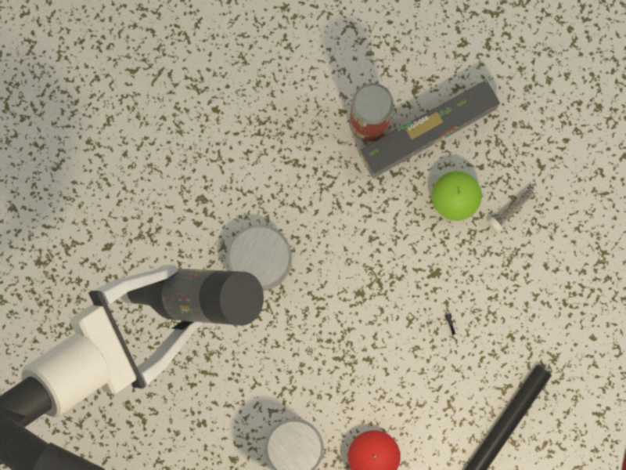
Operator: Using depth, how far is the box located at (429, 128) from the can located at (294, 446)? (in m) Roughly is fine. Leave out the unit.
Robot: 0.5
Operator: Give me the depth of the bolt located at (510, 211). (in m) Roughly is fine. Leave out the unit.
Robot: 2.4
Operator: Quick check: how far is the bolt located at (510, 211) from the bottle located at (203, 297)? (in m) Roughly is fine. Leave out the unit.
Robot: 0.5
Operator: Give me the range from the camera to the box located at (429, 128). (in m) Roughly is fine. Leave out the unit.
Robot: 2.3
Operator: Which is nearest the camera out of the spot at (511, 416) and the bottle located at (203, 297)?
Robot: bottle located at (203, 297)
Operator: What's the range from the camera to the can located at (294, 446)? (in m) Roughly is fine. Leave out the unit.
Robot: 2.2
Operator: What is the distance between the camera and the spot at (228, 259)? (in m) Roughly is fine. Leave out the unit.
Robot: 2.3
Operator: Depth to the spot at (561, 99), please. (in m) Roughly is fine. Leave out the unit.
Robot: 2.4
